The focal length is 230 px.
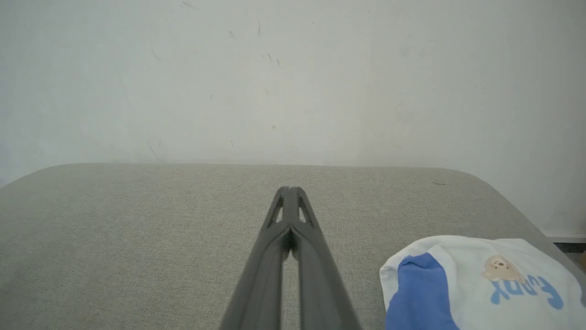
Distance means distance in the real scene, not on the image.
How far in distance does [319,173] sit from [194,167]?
0.27 m

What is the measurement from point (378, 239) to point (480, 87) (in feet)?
1.48

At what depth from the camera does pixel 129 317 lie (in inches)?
8.12

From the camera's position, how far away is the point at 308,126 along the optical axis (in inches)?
22.59

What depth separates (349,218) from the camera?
12.29 inches

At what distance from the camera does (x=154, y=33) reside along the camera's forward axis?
0.52 m

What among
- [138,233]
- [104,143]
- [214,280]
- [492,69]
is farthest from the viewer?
[104,143]

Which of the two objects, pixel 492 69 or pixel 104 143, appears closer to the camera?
pixel 492 69

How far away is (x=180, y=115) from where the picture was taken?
1.993 ft

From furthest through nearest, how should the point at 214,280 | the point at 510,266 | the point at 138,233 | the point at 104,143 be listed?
the point at 104,143 > the point at 138,233 > the point at 214,280 > the point at 510,266

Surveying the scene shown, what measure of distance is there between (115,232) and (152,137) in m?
0.42

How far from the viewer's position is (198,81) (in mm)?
559

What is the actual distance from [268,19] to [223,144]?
1.077ft

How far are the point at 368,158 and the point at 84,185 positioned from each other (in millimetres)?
637

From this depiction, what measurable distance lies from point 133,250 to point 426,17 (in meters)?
0.64

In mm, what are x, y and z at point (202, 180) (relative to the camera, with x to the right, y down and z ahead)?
(-168, 31, 423)

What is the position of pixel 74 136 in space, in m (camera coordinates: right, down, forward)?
(-0.691, -0.089, 0.694)

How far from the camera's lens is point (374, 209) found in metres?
0.33

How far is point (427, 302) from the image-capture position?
163 millimetres

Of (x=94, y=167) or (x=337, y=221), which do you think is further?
(x=94, y=167)

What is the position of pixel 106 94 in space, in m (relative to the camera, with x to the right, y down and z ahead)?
(-0.513, -0.195, 0.610)

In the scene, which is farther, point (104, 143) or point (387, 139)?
point (104, 143)

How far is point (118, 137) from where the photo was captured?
0.67 m
